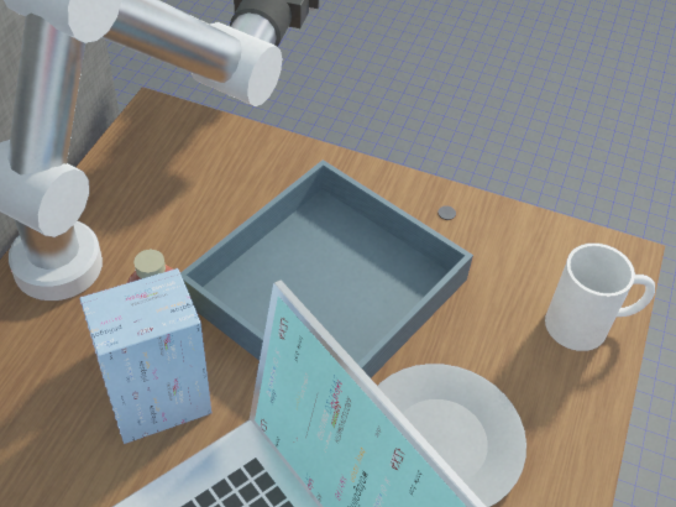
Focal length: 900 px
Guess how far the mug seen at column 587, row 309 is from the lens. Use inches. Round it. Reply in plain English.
It's roughly 38 in from the lens.
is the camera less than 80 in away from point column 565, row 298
yes
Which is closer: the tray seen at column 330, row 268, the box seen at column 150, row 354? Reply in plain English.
Pretty sure it's the box.
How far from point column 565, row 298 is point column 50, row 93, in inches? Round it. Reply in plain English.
They're about 23 in apart.
